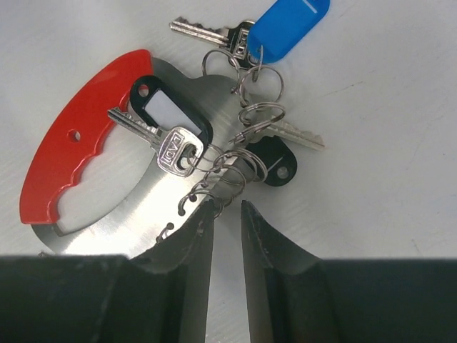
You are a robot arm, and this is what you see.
Were the key seen at x=170, y=144 swapped with the blue tag seen at x=289, y=19, would the key seen at x=170, y=144 move toward the left side of the frame?
(1) no
(2) yes
Answer: (1)
If the key seen at x=170, y=144 is handed over to where the blue tag seen at x=289, y=19 sits, which way does it travel in the image, right or left?
(1) left
(2) right
Answer: (2)
